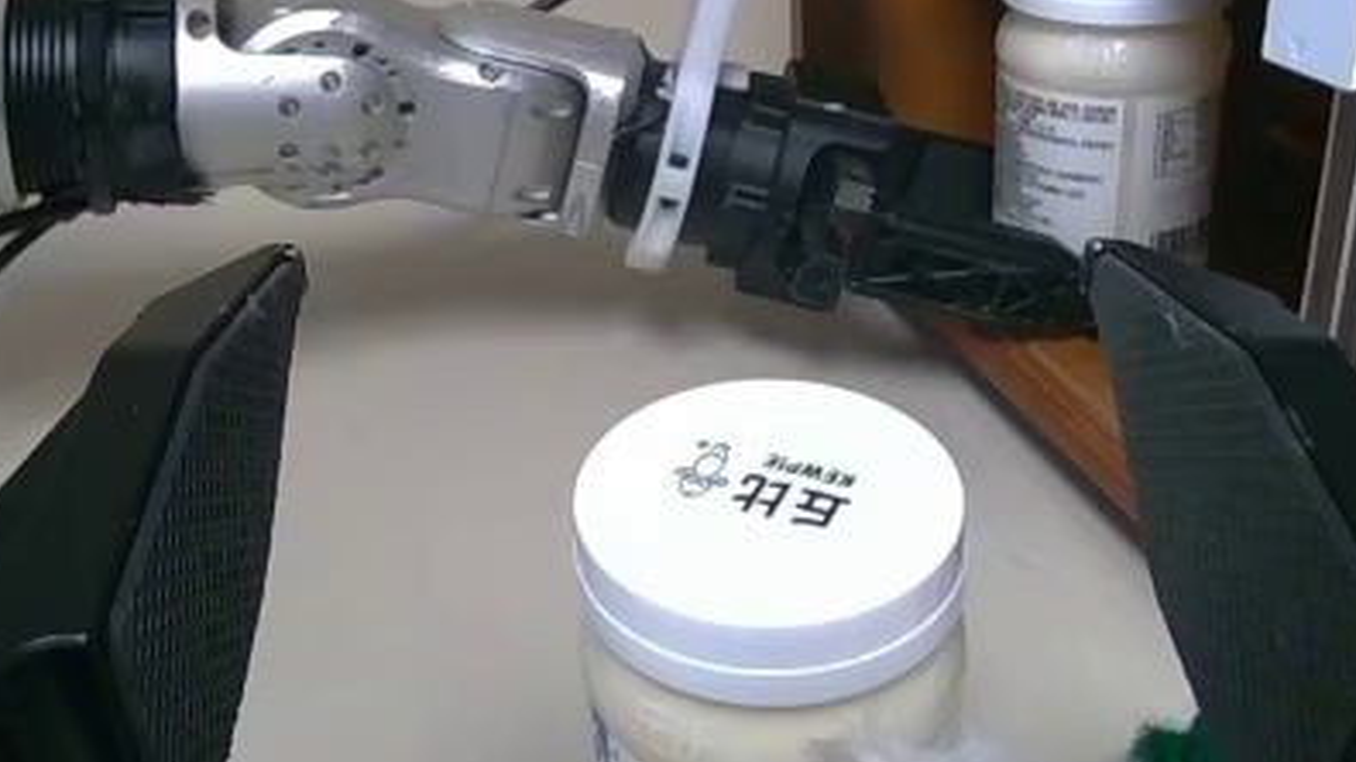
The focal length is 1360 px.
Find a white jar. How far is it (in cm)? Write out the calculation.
Pixel: (767, 523)
Edge pixels: (587, 641), (957, 624)
Size in pixels = sqrt((957 - 587)^2 + (641 - 624)^2) = 370 px
True size ≈ 4.9 cm
Depth = focal length * true size / size in pixels = 1360 * 4.9 / 370 = 18.0 cm
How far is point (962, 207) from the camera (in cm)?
34.1
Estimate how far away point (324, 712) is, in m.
0.278
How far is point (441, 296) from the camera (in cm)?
42.1
